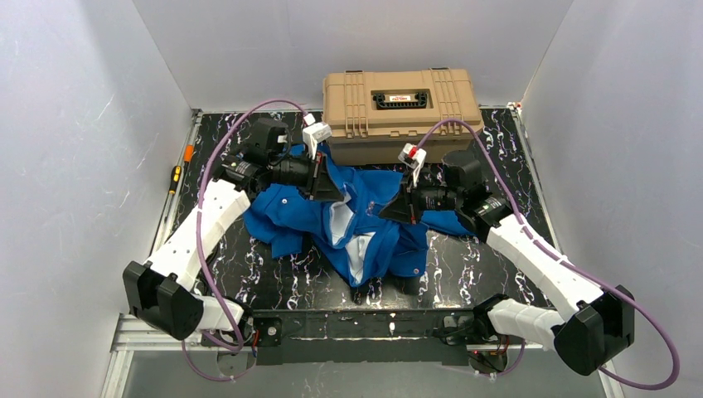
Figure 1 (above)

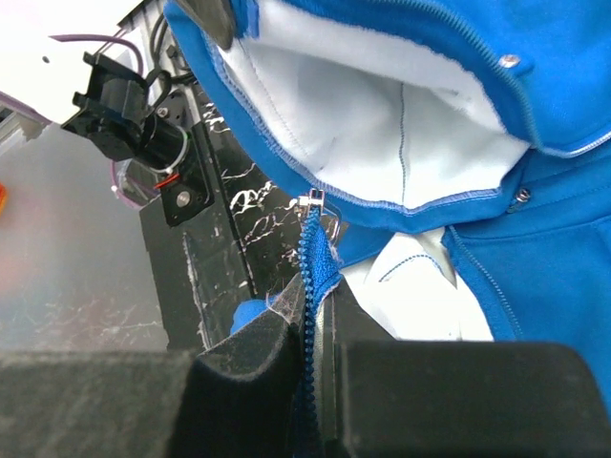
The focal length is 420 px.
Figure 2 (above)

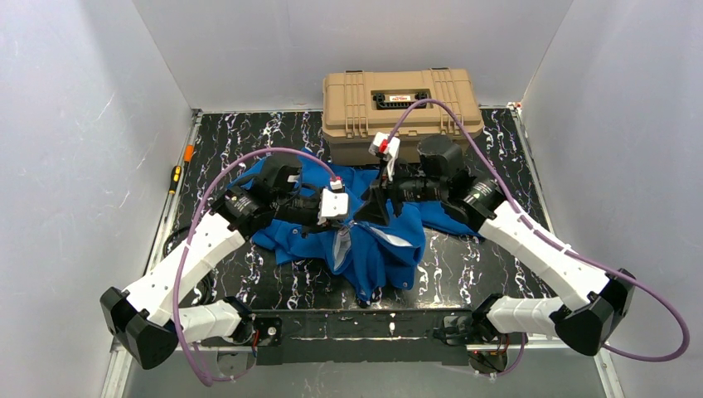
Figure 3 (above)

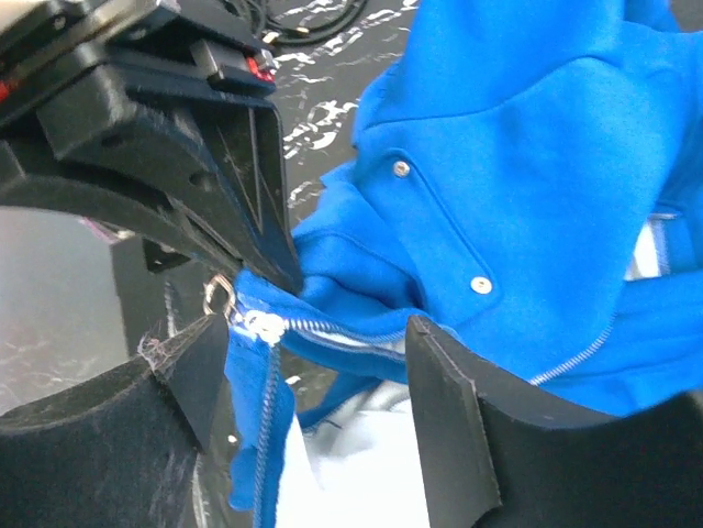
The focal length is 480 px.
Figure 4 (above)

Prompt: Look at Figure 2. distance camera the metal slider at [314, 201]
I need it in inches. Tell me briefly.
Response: Roughly 5.5 in from the viewpoint.

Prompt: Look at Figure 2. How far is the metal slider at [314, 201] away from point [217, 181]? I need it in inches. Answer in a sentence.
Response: That's roughly 15.3 in.

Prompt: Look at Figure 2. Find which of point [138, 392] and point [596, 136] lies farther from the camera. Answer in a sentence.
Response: Point [596, 136] is further away.

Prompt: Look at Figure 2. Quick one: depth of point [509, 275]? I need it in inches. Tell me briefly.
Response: Close to 11.1 in.

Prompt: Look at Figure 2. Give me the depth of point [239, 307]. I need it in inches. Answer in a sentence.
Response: The camera is 16.9 in from point [239, 307].

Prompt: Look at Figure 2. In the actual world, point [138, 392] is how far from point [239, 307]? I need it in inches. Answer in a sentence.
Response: I get 16.0 in.

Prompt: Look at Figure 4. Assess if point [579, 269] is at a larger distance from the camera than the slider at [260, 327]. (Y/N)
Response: Y.

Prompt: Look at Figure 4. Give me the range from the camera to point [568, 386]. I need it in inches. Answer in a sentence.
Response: It's roughly 13.5 in from the lens.

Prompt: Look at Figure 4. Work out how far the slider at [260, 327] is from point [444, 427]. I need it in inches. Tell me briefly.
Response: Roughly 3.8 in in a straight line.

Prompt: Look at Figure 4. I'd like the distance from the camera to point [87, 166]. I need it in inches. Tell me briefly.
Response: Depth: 5.1 in.

